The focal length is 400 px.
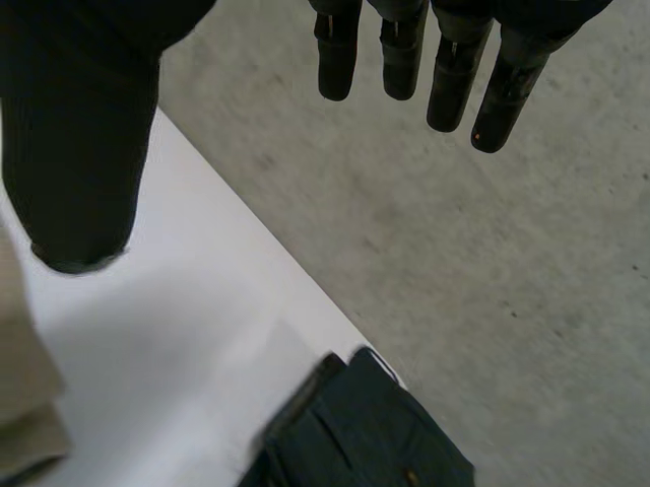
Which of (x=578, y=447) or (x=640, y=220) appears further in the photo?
(x=578, y=447)

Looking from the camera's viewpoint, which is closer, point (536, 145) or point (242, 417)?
point (242, 417)

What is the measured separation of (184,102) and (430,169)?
388 mm

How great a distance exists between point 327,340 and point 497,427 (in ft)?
1.200

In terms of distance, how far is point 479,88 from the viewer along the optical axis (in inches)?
21.58

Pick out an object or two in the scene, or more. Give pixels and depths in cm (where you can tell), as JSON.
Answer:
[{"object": "dark blue-green garment", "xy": [361, 432], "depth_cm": 33.3}, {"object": "tan shorts", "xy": [25, 395]}]

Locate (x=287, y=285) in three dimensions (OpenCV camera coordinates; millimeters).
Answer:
(-47, 63, 557)

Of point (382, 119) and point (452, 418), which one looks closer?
point (382, 119)

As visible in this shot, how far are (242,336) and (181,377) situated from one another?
99 mm

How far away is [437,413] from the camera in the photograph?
2.244 feet

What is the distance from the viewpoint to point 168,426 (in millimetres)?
261

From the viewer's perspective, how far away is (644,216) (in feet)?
1.828

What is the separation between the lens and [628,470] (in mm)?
654

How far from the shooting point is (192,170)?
21.93 inches

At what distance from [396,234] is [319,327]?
0.613ft

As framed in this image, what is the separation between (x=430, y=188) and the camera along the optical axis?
0.592 m

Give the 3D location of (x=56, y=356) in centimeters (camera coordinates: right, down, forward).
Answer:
(-15.6, 6.9, 23.3)

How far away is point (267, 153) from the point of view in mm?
616
